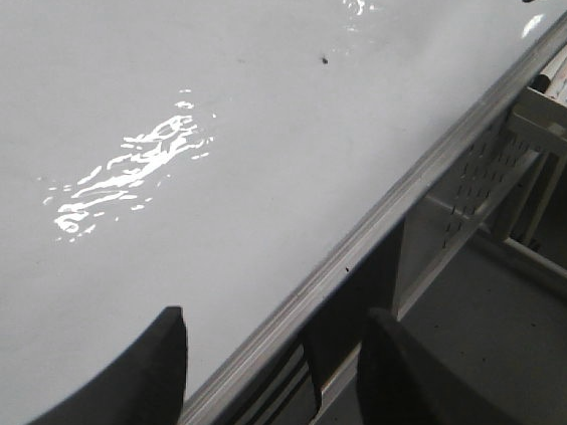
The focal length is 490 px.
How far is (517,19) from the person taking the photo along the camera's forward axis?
37.8 cm

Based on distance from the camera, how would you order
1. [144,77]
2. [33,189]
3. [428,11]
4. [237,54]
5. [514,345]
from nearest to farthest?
[33,189]
[144,77]
[237,54]
[428,11]
[514,345]

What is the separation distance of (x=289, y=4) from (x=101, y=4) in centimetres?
10.3

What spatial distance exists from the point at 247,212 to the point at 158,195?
51mm

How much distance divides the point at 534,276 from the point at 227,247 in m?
1.113

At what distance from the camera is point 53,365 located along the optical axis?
0.744 ft

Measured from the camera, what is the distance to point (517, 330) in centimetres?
111.6

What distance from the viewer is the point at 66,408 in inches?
2.83

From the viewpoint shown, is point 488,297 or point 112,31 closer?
point 112,31

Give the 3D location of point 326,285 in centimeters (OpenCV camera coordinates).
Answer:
(2.5, 4.4, 29.6)

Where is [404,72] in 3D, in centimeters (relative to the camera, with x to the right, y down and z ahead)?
(7.9, -9.2, 32.6)

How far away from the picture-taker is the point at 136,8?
23.7 centimetres

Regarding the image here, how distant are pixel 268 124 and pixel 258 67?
3.1 centimetres

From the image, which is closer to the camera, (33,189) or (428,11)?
(33,189)

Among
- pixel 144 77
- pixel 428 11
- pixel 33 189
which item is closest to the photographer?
pixel 33 189

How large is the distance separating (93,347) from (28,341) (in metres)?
0.028

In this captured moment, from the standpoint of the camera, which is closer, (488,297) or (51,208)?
(51,208)

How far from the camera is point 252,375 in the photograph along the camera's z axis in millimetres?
274

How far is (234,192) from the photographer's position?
0.887 feet

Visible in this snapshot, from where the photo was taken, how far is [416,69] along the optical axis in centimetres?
33.1

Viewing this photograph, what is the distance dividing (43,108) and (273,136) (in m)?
0.118

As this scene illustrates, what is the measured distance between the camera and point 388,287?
0.588 meters

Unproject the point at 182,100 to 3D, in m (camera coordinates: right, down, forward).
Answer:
(-0.052, -0.057, 0.252)
